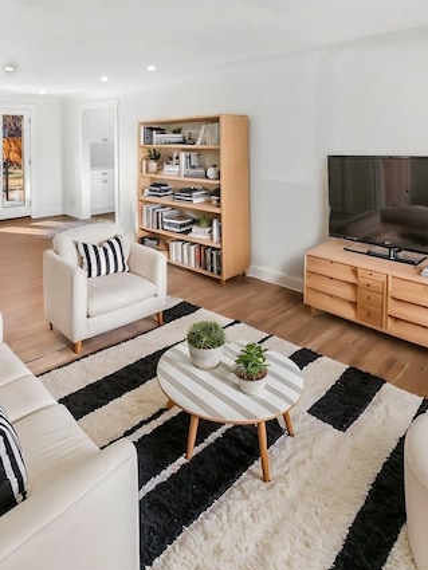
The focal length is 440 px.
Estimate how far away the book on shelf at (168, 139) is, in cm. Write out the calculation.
Edge pixels: (153, 139), (184, 139)
Physical span: about 37.3 cm
Span in pixels = 184 - 153 = 31 px
Distance = focal length * physical span / span in pixels = 440 * 37.3 / 31 = 529.4 cm
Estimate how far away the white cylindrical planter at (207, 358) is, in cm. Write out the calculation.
Edge pixels: (187, 349), (223, 349)
Physical span: about 18.3 cm
Span in pixels = 223 - 187 = 36 px
Distance = focal length * physical span / span in pixels = 440 * 18.3 / 36 = 223.7 cm
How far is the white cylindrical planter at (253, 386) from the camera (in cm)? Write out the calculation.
Edge pixels: (236, 379), (267, 379)
Physical span: about 14.2 cm
Span in pixels = 267 - 236 = 31 px
Distance = focal length * physical span / span in pixels = 440 * 14.2 / 31 = 201.5 cm
